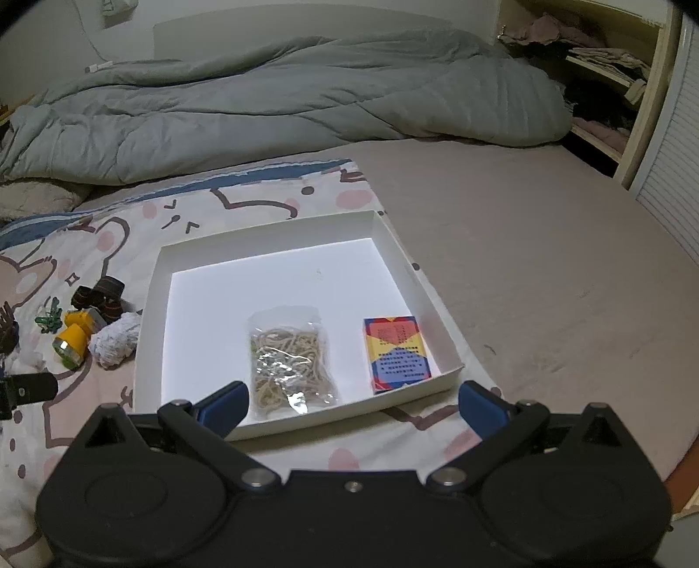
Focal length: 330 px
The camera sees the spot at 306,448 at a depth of 274 mm.
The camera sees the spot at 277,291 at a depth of 405 mm.
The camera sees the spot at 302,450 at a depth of 273 mm.
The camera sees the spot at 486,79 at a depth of 788 mm.
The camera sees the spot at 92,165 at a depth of 521 mm.
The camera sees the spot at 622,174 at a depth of 710 mm.
